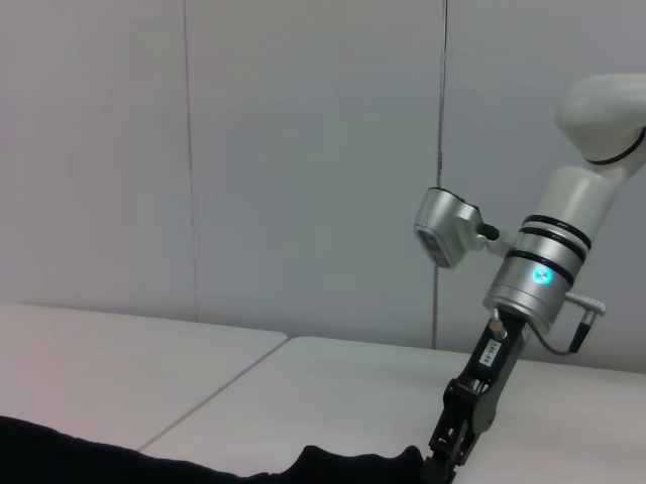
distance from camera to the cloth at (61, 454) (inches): 20.7
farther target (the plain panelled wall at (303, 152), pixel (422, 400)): plain panelled wall at (303, 152)
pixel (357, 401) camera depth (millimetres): 650
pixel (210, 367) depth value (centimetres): 75.3
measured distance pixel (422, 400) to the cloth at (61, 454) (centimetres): 35.2
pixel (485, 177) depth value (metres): 0.784
